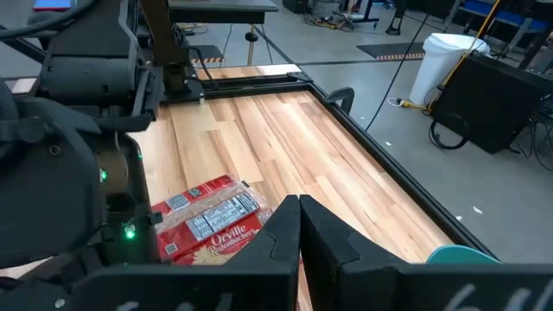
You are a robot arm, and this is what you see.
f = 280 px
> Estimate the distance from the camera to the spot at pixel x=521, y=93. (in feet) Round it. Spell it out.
Six feet
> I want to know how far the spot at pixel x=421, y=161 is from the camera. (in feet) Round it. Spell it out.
Six feet
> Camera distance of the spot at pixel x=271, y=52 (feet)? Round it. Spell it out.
Eleven feet
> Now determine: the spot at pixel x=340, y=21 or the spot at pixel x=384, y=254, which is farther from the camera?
The spot at pixel x=340, y=21
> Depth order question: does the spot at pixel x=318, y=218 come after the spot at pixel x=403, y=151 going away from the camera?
No
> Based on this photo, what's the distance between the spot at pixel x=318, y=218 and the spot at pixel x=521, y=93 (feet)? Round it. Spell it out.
Eight feet
